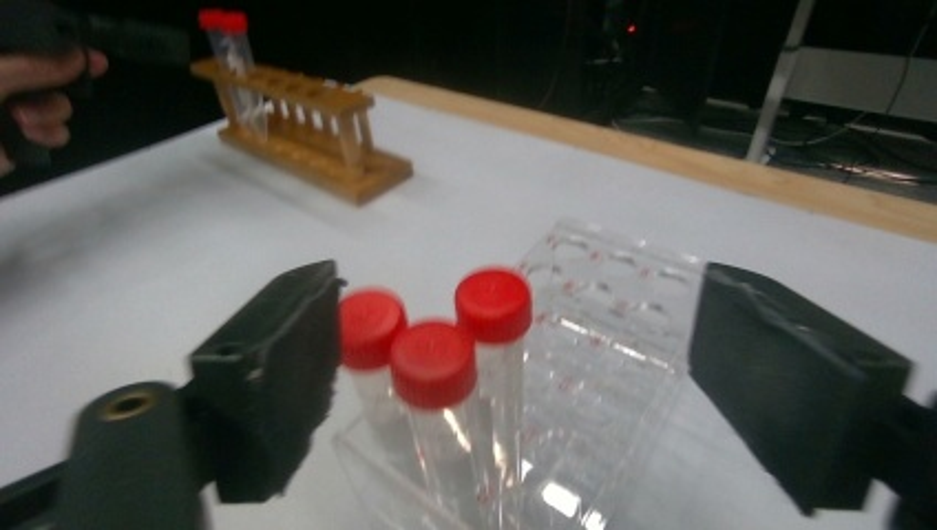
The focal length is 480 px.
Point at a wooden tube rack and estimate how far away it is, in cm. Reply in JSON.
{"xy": [317, 142], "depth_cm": 47.9}
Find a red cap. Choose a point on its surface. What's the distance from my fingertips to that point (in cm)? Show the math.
Where the fingertips would meet: at (505, 292), depth ≈ 11.2 cm
Red cap: at (434, 374), depth ≈ 10.9 cm
Ahead = object depth − fingertip depth = 10.9 − 11.2 = -0.3 cm
Right of the fingertips ≈ -1.6 cm
Down from the fingertips ≈ 1.8 cm
Distance = √(ahead² + right² + down²) = √((-0.3)² + (-1.6)² + 1.8²) = 2.4 cm
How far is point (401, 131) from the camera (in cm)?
52.5
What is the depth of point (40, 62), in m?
0.32
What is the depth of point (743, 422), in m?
0.08
